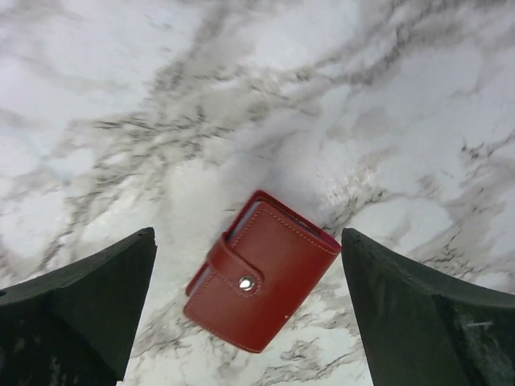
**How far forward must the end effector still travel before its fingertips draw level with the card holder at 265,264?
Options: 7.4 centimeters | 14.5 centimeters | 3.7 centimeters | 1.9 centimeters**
1.9 centimeters

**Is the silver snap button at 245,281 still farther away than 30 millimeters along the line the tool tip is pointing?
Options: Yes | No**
No

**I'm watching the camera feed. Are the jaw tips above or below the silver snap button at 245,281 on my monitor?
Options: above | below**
above

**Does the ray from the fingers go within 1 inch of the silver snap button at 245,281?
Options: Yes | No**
No

